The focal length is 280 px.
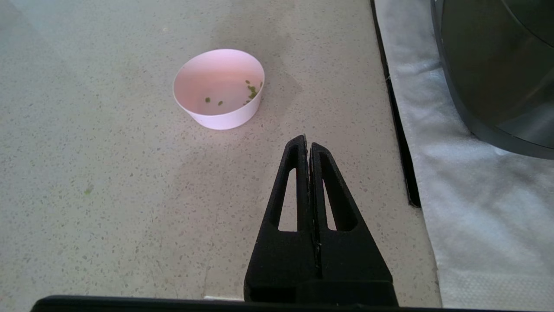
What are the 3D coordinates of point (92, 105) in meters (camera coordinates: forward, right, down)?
(0.402, -0.266, -0.081)

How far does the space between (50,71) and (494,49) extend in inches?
23.24

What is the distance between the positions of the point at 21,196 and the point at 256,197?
0.930 ft

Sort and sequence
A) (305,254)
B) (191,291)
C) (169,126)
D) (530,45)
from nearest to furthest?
(305,254) → (530,45) → (191,291) → (169,126)

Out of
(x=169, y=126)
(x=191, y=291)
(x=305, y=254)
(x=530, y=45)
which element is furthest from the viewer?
(x=169, y=126)

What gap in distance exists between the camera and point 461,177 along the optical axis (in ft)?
1.05

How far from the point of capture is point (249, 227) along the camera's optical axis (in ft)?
1.01

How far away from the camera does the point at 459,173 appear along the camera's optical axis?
0.32 metres

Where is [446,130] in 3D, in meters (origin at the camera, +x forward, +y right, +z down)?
(0.351, 0.211, -0.039)

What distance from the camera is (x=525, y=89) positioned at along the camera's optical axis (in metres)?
0.24

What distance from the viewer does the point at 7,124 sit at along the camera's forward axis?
0.39 meters

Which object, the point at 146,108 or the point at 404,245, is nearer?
the point at 404,245

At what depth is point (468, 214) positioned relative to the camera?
0.985 ft

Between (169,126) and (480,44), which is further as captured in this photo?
(169,126)

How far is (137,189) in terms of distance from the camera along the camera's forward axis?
33.3 centimetres

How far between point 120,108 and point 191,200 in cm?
18.8

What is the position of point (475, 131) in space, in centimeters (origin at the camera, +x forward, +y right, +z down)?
(30.6, 21.6, -3.4)

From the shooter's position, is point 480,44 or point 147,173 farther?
point 147,173

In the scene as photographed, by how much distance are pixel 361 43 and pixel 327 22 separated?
79mm

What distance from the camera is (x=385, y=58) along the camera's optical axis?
431 millimetres

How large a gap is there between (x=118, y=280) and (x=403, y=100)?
1.319 feet

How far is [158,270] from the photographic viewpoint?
0.29m

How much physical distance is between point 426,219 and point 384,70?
9.23 inches
